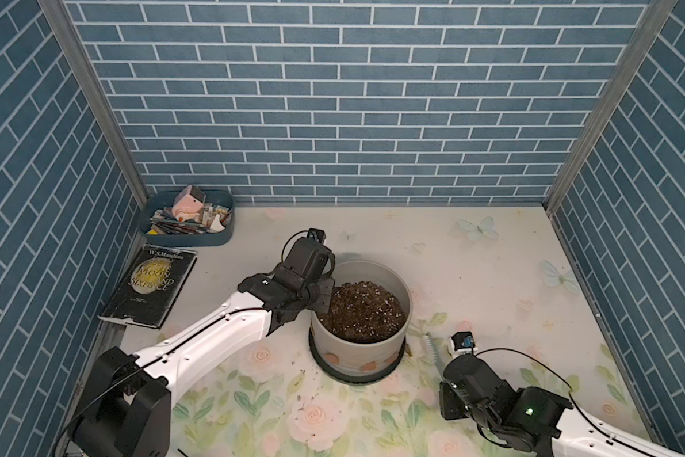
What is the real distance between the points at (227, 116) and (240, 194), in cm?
26.0
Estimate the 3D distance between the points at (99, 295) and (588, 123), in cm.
127.9
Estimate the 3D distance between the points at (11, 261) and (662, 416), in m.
1.274
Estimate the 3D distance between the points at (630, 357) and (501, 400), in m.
0.532
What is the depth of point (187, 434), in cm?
83.5
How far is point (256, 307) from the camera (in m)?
0.578
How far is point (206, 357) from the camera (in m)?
0.504
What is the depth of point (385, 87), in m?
0.984
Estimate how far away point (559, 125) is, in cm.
106.7
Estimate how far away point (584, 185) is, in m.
1.128
